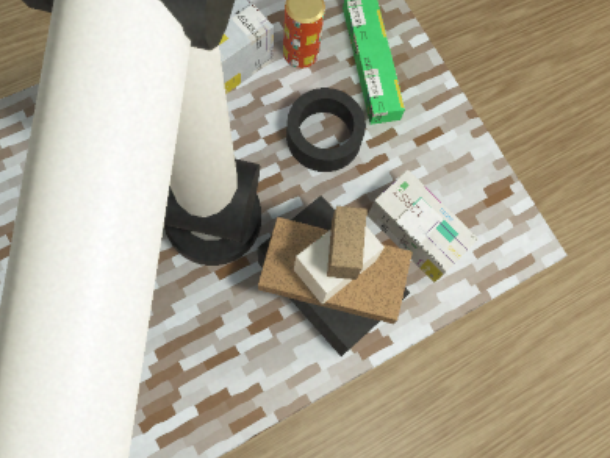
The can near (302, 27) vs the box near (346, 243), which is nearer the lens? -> the box
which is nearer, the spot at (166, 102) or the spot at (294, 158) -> the spot at (166, 102)
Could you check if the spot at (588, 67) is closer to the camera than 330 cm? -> yes
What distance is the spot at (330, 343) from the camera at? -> 99.0 cm
